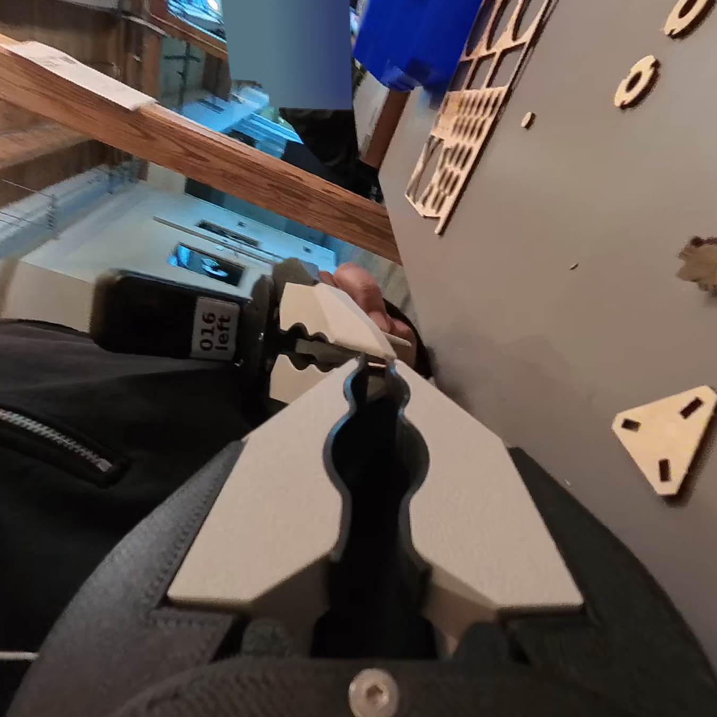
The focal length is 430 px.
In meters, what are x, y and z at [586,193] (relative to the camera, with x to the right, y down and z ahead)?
(0.097, -0.069, 0.185)

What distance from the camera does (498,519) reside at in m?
0.074

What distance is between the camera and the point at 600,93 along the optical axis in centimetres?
20.0

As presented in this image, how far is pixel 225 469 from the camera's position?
8.7cm

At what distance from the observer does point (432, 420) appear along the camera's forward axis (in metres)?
0.101

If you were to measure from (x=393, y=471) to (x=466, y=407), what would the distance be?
51 mm

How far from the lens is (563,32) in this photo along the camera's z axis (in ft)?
0.847

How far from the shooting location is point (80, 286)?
162.18 inches

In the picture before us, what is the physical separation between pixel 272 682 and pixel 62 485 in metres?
0.210

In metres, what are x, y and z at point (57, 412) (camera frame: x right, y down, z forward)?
(-0.158, 0.030, 0.232)

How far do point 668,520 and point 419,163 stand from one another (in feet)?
1.476

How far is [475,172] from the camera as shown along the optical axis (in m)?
0.320

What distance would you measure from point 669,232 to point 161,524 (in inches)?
6.40

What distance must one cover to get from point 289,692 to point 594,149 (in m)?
0.222

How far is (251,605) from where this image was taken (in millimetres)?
61

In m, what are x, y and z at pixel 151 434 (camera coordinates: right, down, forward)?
(-0.115, 0.044, 0.242)

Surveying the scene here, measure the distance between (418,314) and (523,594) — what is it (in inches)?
11.25

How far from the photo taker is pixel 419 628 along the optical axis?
0.159 metres
